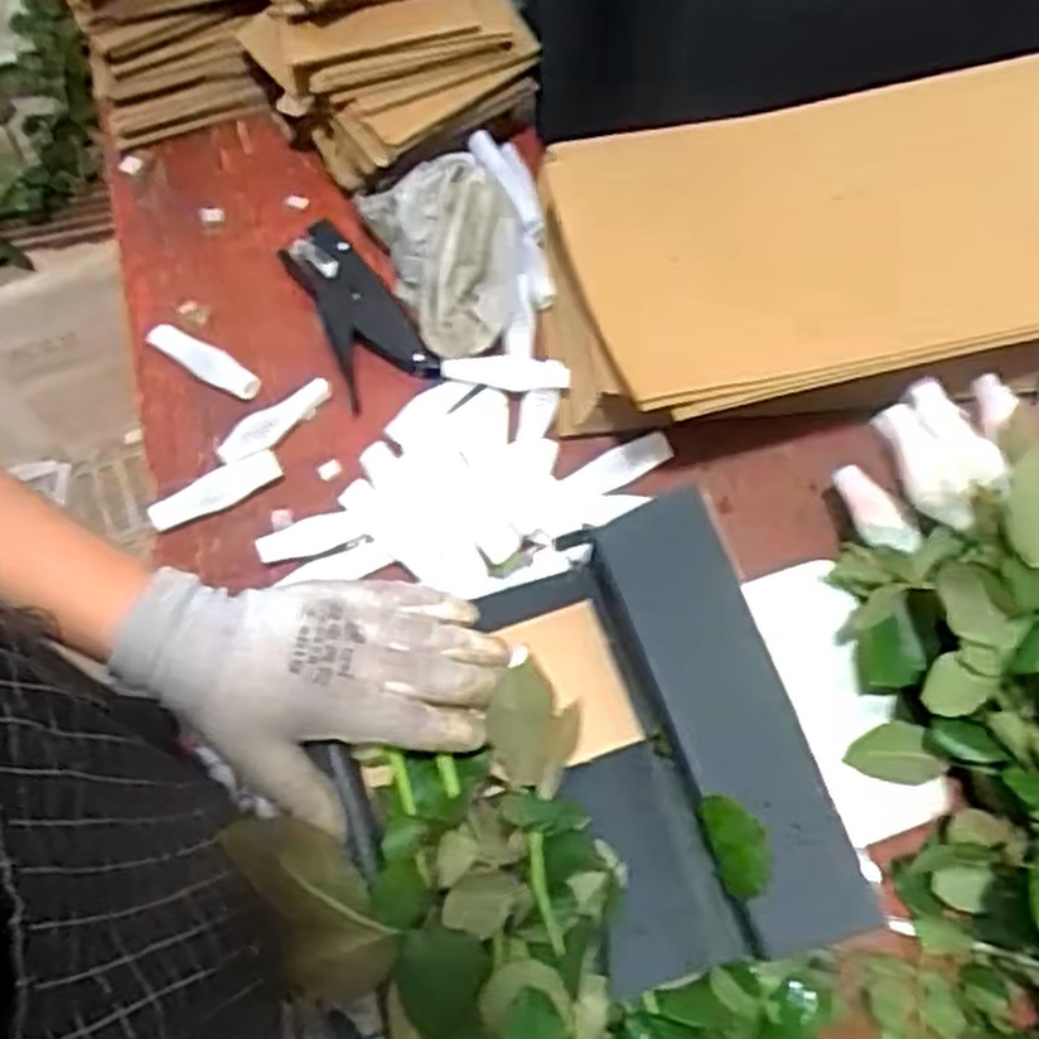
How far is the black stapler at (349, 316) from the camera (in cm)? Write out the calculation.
Endpoints: (328, 220), (400, 370)
Physical span ~ 12.2 cm
Span in pixels = sqrt((400 - 328)**2 + (370 - 220)**2) = 166 px
Focal length ~ 960 px
Depth = focal length * physical span / span in pixels = 960 * 12.2 / 166 = 70.6 cm
